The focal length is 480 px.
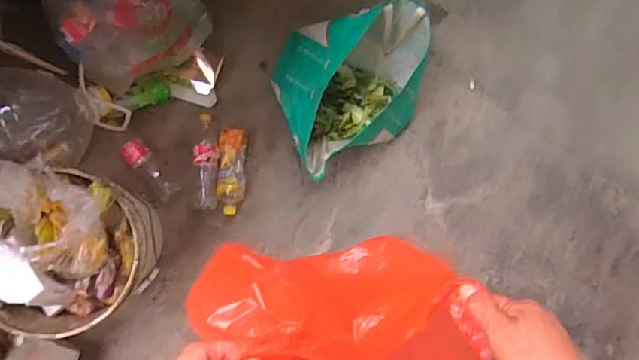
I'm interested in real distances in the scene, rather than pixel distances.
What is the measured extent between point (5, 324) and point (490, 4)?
1.413 metres

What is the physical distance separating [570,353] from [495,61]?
113.1 cm

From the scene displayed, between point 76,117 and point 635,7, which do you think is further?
point 635,7

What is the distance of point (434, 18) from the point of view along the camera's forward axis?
138.7cm

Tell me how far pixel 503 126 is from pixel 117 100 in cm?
102.7

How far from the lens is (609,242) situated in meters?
1.383

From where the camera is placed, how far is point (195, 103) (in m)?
1.219

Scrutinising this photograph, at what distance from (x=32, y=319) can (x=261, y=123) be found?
2.165ft

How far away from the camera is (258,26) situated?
4.094 ft

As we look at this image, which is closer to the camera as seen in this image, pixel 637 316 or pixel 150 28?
pixel 150 28

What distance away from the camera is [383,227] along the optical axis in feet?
4.255

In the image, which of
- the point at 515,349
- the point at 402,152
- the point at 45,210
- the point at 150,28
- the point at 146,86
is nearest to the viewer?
the point at 515,349

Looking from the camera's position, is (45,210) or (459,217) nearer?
(45,210)

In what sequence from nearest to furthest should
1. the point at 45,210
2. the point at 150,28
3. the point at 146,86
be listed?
1. the point at 45,210
2. the point at 150,28
3. the point at 146,86

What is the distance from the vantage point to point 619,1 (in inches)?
56.69

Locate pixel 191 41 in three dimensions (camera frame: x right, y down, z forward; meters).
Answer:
(-0.314, -0.340, 1.174)

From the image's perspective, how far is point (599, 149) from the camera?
1413 mm

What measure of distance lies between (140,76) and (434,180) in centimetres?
81.2

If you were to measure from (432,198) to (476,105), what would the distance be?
300 millimetres

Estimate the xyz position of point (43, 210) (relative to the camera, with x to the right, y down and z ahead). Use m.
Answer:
(-0.490, 0.054, 0.853)

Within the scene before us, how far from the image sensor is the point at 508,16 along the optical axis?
1404mm

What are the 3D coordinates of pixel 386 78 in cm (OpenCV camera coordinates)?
(18.0, -27.3, 128.9)

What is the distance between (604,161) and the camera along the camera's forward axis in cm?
141.7
